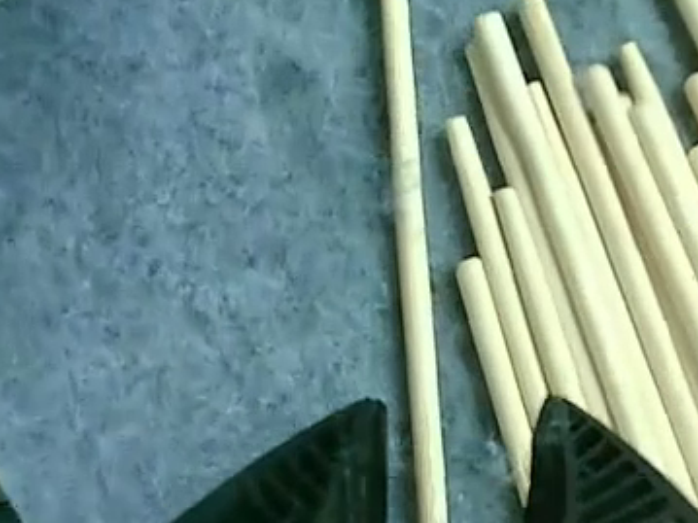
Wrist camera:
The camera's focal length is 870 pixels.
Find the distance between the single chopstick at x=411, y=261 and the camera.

167 mm.

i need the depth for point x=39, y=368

176 mm.

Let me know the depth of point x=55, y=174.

179 mm.

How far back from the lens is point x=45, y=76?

181 mm.

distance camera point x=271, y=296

172 mm.

